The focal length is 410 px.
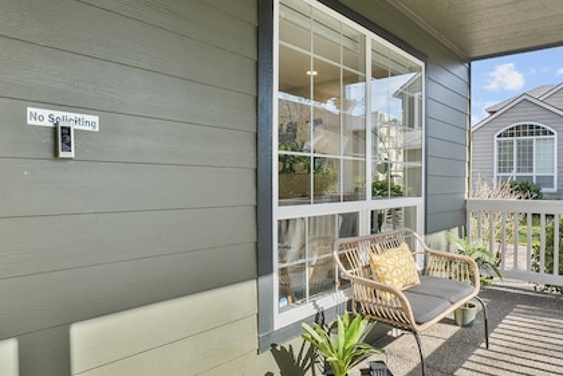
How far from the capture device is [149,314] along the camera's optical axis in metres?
1.87

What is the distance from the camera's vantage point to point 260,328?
2.31 metres

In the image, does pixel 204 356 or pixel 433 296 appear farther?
pixel 433 296

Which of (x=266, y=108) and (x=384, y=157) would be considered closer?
(x=266, y=108)

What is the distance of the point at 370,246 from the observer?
10.3 feet

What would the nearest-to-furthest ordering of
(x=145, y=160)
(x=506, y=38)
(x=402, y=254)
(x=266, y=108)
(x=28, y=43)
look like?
(x=28, y=43) < (x=145, y=160) < (x=266, y=108) < (x=402, y=254) < (x=506, y=38)

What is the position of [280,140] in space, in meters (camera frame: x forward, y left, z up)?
(2.46, -0.01, 0.29)

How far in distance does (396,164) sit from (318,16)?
4.90ft

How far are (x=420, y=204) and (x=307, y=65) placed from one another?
200 cm

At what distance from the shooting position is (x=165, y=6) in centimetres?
191

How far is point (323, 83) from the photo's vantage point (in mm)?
2810

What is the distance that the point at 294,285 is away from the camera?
8.59ft

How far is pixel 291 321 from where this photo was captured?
2.52m

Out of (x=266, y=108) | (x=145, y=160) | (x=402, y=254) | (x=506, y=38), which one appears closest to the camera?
(x=145, y=160)

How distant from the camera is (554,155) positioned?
37.4 feet

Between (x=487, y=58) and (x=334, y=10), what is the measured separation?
3048 millimetres

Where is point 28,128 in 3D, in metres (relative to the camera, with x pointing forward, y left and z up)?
(1.56, 0.87, 0.21)

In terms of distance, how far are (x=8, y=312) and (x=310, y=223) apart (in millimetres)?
1646

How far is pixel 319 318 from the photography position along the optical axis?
8.95ft

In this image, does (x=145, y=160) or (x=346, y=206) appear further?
(x=346, y=206)

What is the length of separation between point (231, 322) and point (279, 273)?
450 mm

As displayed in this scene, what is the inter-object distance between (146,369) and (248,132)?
1218 mm

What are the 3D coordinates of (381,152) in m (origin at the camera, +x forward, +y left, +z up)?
(3.40, -0.87, 0.30)
